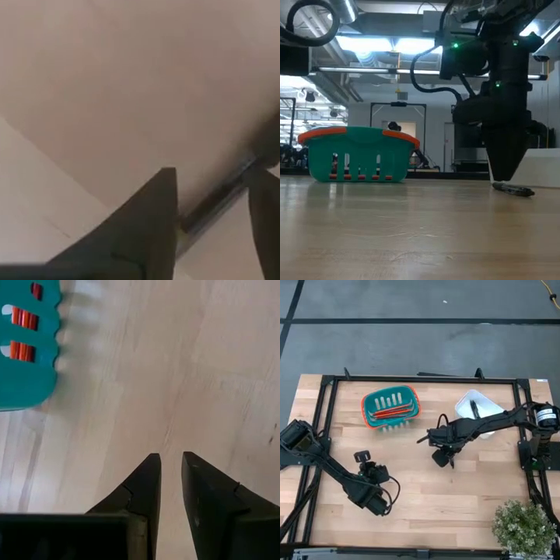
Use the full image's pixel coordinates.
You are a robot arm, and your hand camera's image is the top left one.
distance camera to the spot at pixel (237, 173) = 12.0 cm
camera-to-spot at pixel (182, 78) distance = 11.3 cm
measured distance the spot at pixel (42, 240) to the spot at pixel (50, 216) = 1.0 cm
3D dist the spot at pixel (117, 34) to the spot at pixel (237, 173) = 5.7 cm
